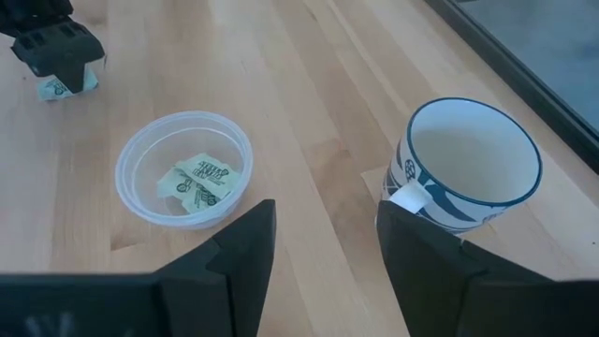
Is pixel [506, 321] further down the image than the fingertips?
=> Yes
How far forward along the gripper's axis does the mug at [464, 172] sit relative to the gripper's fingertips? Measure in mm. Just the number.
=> 124
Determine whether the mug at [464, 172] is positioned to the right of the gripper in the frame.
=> Yes
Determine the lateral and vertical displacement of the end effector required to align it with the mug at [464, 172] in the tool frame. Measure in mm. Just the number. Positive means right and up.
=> 119, -30
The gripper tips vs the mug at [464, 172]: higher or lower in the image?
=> Lower
